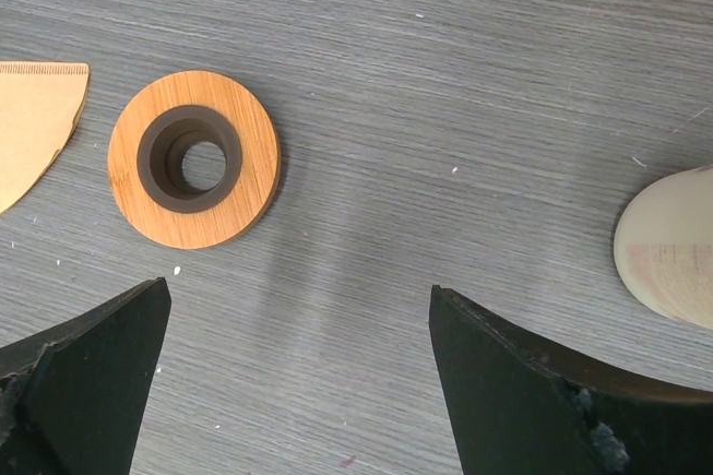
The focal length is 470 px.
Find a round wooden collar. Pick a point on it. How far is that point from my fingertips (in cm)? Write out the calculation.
Where the fingertips would meet: at (295, 296), depth ≈ 14.9 cm
Round wooden collar: at (194, 107), depth ≈ 26.1 cm
Forward = object depth - fingertip depth = 26.1 - 14.9 = 11.2 cm
Right of the fingertips ≈ -5.8 cm
Down from the fingertips ≈ -9.2 cm
Straight-line distance = √(forward² + right² + down²) = √(11.2² + (-5.8)² + (-9.2)²) = 15.6 cm
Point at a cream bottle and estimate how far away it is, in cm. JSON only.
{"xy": [689, 236], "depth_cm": 18.7}
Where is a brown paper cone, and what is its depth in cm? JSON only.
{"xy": [4, 104], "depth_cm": 30.5}
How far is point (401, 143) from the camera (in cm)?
26.9
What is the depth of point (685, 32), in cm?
24.8
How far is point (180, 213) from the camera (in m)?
0.263
